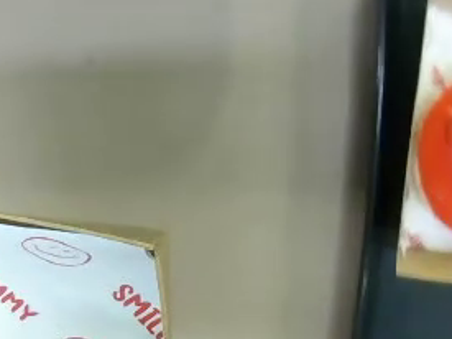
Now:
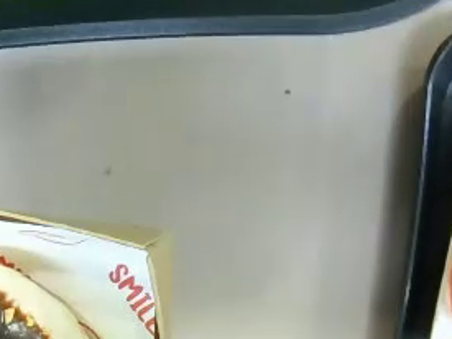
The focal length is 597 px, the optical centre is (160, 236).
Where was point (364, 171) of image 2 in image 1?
[329, 59]
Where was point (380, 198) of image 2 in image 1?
[346, 85]
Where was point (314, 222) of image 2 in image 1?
[284, 109]
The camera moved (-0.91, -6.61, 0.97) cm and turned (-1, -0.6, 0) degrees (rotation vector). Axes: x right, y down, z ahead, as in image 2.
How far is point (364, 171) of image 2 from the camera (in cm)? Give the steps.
In image 1: (329, 59)
Lens distortion: too large to triangulate
Depth ~ 28.3 cm
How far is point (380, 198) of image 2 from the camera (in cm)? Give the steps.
In image 1: (346, 85)
Lens distortion: too large to triangulate
Depth ~ 28.7 cm
